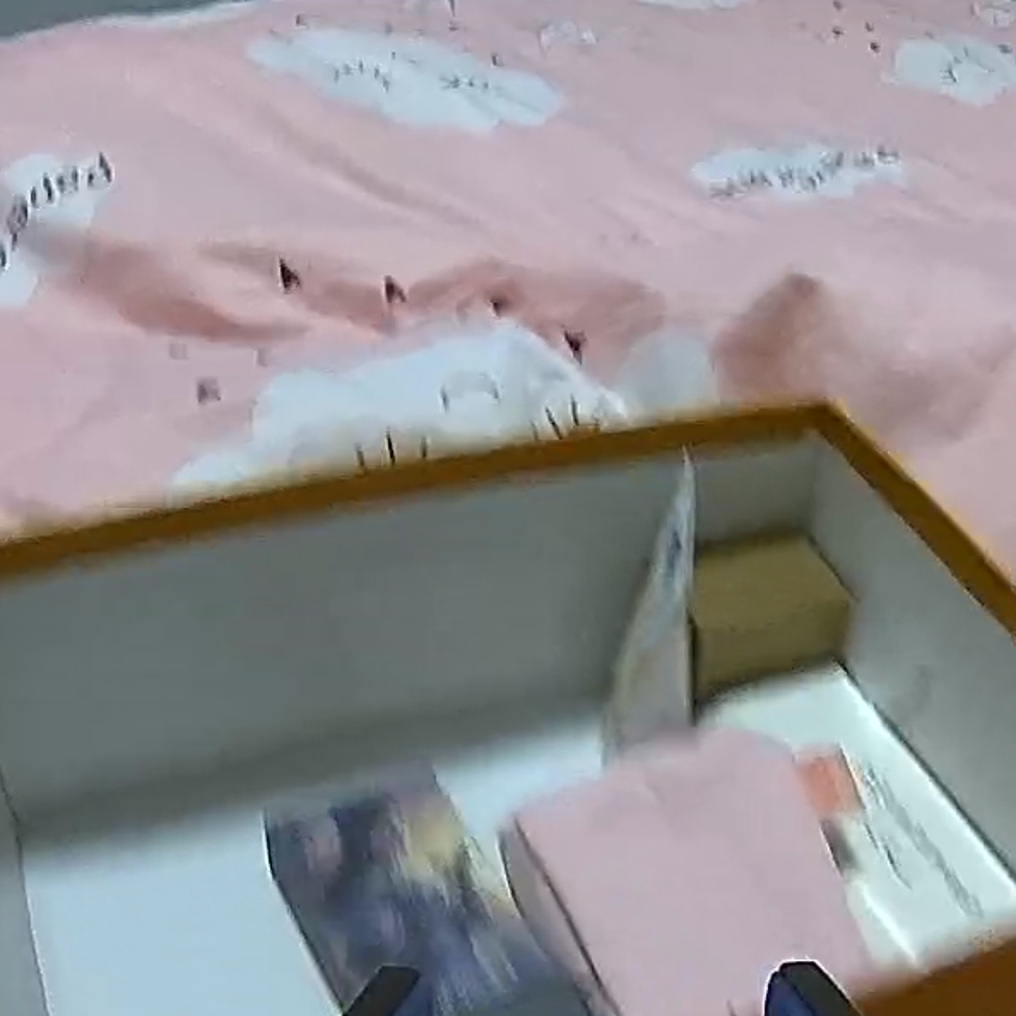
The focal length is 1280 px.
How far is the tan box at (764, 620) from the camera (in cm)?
45.5
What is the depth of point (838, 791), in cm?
37.6
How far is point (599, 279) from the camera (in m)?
0.559
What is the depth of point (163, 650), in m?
0.380
